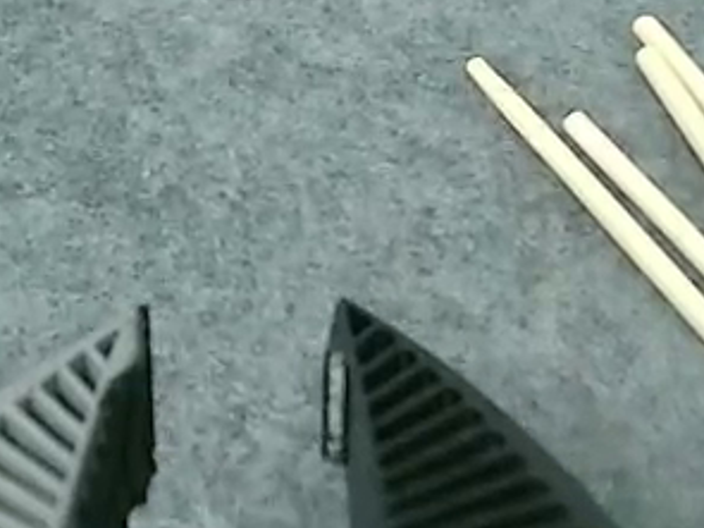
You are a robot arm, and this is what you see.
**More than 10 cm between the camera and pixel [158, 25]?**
Yes

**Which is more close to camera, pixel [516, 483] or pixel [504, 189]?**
Pixel [516, 483]

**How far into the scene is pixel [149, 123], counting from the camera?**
19.9 cm

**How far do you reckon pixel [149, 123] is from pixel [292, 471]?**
6.8 cm

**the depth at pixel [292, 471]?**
18.0 cm

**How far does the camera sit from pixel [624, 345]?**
19.3 cm

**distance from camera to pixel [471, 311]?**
19.3 cm

